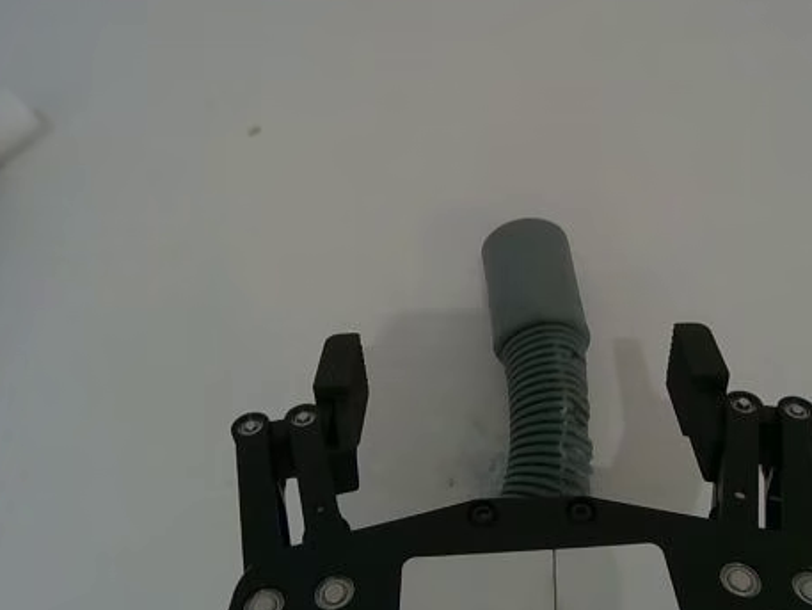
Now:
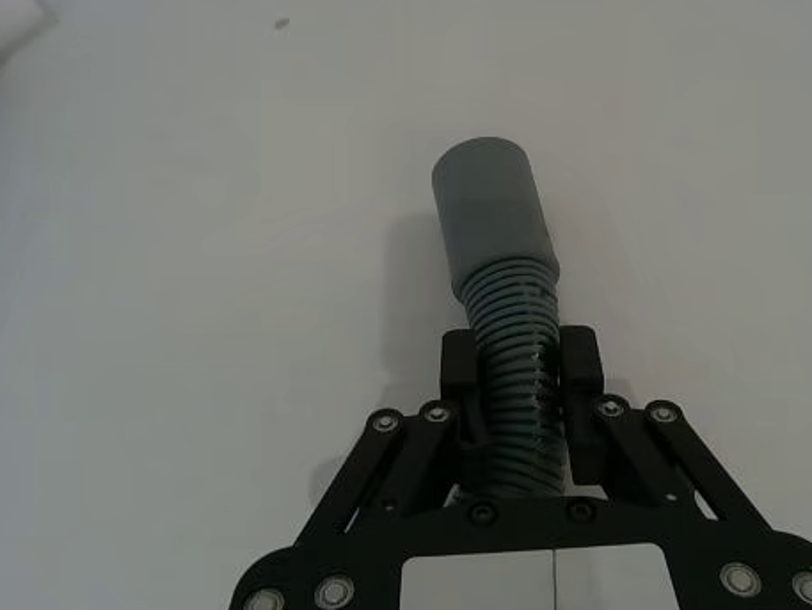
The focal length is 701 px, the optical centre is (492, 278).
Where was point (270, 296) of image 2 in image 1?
[239, 370]
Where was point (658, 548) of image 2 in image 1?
on the gripper
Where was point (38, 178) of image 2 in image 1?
[28, 269]
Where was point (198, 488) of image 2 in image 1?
[167, 547]
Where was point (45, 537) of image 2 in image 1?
[19, 600]
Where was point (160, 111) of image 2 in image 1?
[143, 207]
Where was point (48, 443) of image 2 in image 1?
[27, 511]
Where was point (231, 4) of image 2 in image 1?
[210, 114]
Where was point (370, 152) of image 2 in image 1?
[331, 241]
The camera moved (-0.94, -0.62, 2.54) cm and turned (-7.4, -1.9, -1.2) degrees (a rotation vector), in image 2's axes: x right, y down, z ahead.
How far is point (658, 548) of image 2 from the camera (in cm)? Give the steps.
Same point in image 1: it moves with the camera, so can't triangulate
Depth by eye ≈ 10.9 cm
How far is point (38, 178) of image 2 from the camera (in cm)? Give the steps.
Same point in image 1: (28, 269)
Lens distortion: small
Corrected for the turn = (28, 269) rotated by (7.4, 1.9, 1.2) degrees = (57, 170)
Parallax in x = 57 − 38 = 19 px
Pixels from centre = 57 − 492 = -435 px
Depth = (focal length × move right − pixels from centre × move ahead) ÷ parallax = (701 × (-0.94) − (-435) × 2.54) ÷ 19 = (-658.94 − (-1104.9)) ÷ 19 = 445.96 ÷ 19 = 23.5 cm
